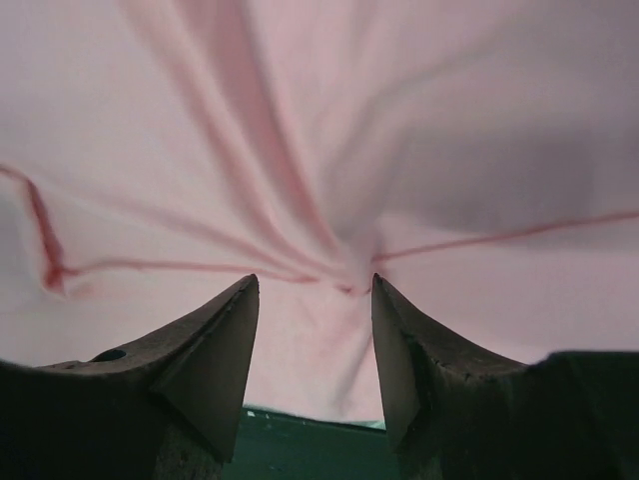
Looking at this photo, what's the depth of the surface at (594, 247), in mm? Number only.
163

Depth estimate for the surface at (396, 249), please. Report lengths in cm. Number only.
18.7

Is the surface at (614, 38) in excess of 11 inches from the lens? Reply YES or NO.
NO.

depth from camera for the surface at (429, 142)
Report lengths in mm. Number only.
158

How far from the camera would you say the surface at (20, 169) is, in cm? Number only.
22.2

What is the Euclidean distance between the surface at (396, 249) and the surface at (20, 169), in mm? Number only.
216

